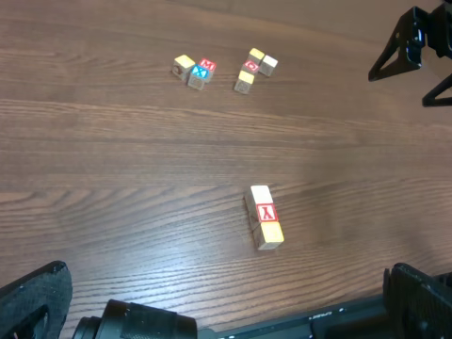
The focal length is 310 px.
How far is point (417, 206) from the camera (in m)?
0.613
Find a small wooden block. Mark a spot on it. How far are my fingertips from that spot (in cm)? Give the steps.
Where the fingertips would meet: pixel (222, 278), depth ≈ 9.5 cm
Small wooden block: pixel (183, 61), depth ≈ 58.6 cm
Ahead = object depth - fingertip depth = 58.6 - 9.5 = 49.1 cm
Right of the fingertips ≈ -8.0 cm
Down from the fingertips ≈ -24.2 cm
Distance = √(ahead² + right² + down²) = √(49.1² + (-8.0)² + (-24.2)²) = 55.3 cm
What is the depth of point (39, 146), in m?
0.425
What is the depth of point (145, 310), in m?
0.214
